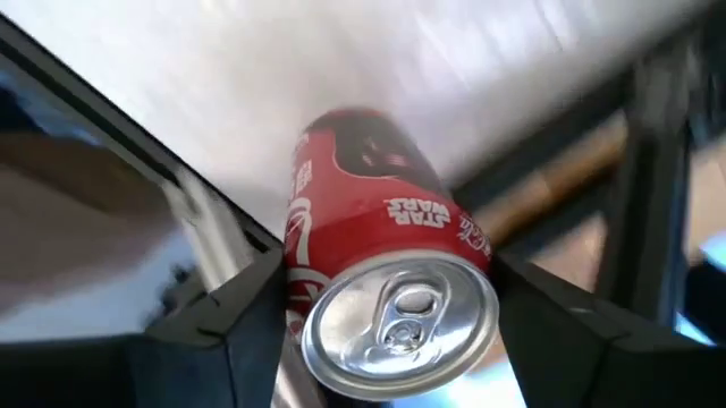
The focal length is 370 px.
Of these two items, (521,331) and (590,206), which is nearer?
(521,331)

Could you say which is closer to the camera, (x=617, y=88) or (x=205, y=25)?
(x=205, y=25)

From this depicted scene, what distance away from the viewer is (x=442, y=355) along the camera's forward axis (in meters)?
0.100

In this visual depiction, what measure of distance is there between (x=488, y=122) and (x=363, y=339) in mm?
144

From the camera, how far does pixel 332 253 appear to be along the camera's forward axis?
3.28 inches

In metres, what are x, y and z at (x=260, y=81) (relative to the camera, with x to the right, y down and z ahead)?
(-0.049, -0.060, 0.179)

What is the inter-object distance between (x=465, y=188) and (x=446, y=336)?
12.9 cm

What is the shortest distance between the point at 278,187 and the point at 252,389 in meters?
0.153

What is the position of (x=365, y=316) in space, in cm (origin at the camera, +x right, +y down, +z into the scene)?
(0.1, 2.8, 9.0)

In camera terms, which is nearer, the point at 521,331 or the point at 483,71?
the point at 521,331

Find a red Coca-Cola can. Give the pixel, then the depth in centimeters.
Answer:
[374, 227], 8.4 centimeters

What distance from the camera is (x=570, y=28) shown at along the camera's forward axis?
17.3 centimetres

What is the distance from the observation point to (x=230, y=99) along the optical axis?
18.3 cm

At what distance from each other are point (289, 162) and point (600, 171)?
17.5 centimetres

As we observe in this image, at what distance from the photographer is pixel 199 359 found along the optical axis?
0.046 metres

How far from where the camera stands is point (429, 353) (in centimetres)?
9.9

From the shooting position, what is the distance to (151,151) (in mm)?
193

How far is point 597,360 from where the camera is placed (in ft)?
0.199
